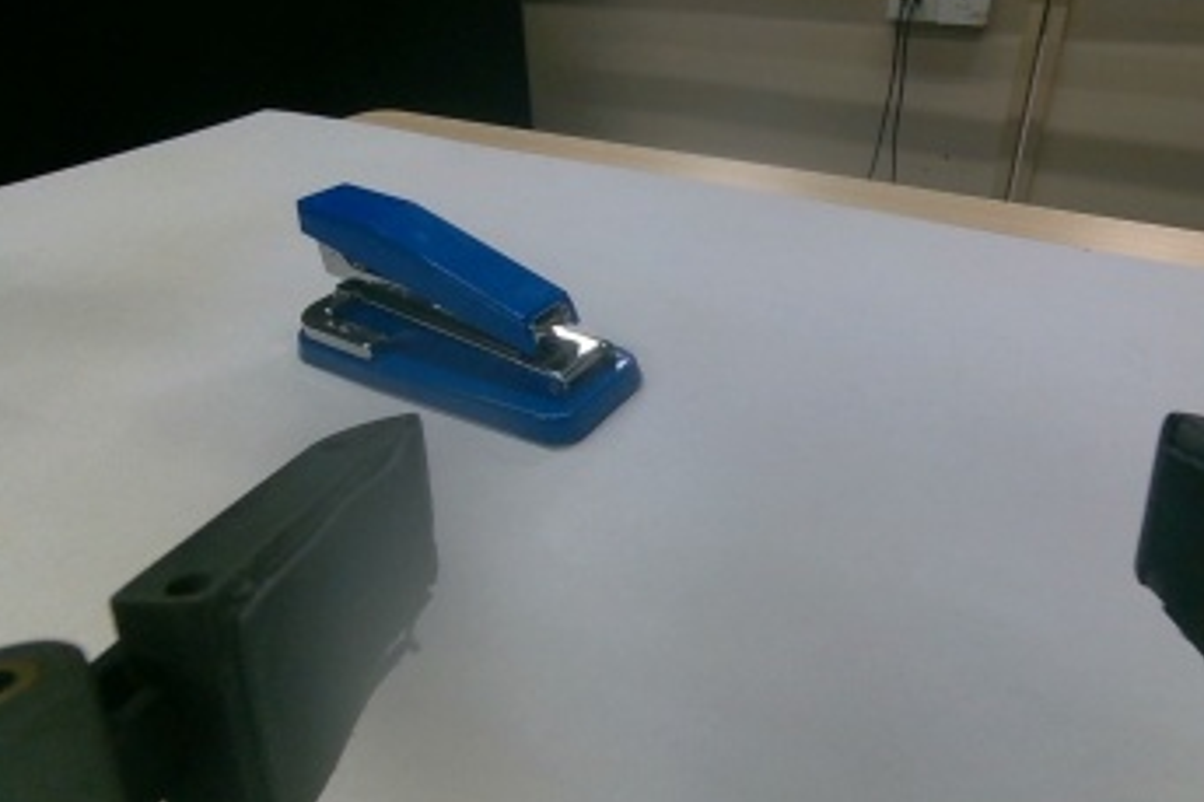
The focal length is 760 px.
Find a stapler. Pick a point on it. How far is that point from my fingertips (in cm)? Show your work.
Where the fingertips would meet: pixel (776, 435), depth ≈ 11.2 cm
Stapler: pixel (442, 327), depth ≈ 26.3 cm
Forward = object depth − fingertip depth = 26.3 − 11.2 = 15.1 cm
Right of the fingertips ≈ -10.3 cm
Down from the fingertips ≈ -2.8 cm
Straight-line distance = √(forward² + right² + down²) = √(15.1² + (-10.3)² + (-2.8)²) = 18.5 cm
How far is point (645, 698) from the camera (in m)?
0.172
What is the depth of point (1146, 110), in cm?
128.2
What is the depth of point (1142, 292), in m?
0.320
